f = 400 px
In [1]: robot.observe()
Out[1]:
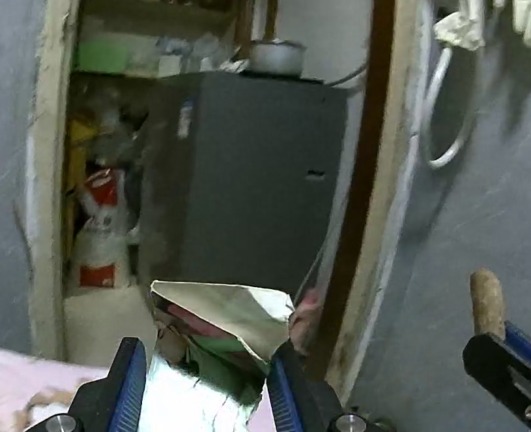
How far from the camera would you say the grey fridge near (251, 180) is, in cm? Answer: 111.8 cm
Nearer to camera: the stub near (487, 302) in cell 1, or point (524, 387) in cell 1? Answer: point (524, 387) in cell 1
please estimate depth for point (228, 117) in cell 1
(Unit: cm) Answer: 103.7 cm
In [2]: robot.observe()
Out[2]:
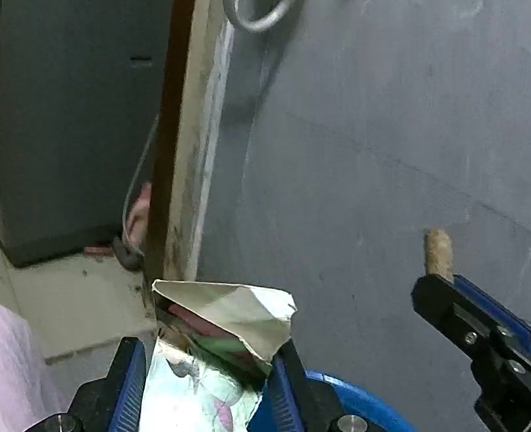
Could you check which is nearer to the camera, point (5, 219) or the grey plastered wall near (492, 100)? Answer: the grey plastered wall near (492, 100)
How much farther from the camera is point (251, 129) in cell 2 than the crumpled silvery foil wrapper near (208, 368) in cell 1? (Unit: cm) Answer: 74.3 cm
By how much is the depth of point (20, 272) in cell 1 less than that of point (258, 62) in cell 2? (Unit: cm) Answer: 21.3 cm
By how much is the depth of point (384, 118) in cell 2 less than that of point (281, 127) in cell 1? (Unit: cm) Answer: 50.2 cm
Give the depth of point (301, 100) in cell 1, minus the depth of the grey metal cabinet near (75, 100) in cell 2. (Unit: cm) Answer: 22.3 cm
